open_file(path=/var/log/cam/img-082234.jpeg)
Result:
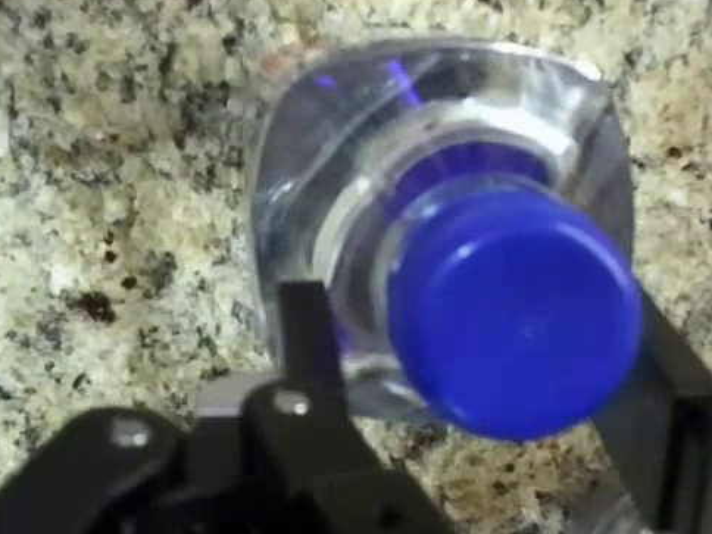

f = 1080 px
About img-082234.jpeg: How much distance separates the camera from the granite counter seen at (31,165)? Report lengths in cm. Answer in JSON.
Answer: {"estimate_cm": 29.8}
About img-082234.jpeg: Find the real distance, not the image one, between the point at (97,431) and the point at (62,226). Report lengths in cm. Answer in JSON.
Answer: {"estimate_cm": 19.7}
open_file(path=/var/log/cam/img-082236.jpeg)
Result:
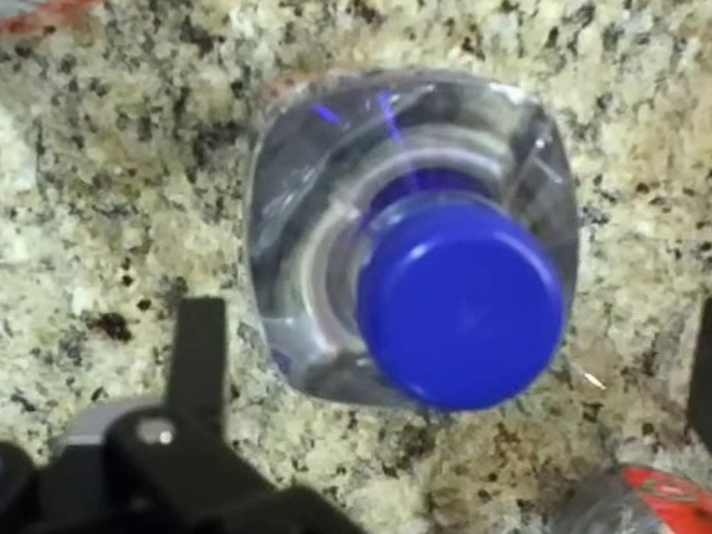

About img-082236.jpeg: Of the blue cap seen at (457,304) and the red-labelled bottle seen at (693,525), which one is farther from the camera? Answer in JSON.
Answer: {"estimate": "red-labelled bottle"}
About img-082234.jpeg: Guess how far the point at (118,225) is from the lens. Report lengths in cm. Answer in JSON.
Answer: {"estimate_cm": 30.4}
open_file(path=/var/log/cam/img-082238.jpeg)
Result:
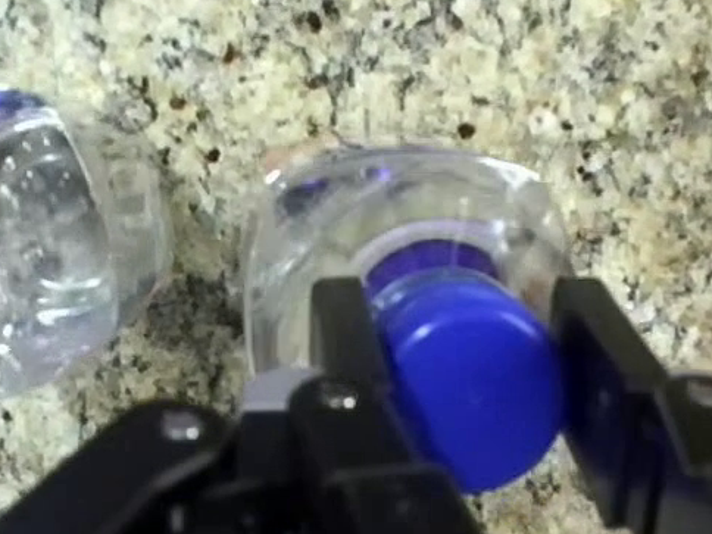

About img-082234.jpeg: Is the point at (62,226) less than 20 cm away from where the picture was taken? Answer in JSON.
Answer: {"estimate": false}
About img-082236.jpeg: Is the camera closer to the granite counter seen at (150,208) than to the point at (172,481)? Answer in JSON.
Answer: {"estimate": false}
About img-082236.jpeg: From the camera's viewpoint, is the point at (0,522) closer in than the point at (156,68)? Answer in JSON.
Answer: {"estimate": true}
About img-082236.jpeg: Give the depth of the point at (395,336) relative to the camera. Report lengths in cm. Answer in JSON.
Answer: {"estimate_cm": 15.5}
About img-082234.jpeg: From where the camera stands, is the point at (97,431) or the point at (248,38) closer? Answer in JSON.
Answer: {"estimate": "point at (97,431)"}
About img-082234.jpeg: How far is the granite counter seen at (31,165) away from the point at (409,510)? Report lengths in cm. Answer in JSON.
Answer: {"estimate_cm": 22.7}
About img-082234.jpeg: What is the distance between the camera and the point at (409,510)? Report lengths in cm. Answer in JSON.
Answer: {"estimate_cm": 9.9}
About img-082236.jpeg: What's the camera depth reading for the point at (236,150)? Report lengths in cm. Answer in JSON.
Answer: {"estimate_cm": 33.0}
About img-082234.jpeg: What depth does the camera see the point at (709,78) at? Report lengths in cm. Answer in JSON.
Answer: {"estimate_cm": 31.0}
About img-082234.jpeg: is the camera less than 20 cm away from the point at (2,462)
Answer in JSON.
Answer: {"estimate": false}
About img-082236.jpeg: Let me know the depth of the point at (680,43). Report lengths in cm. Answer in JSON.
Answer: {"estimate_cm": 33.6}
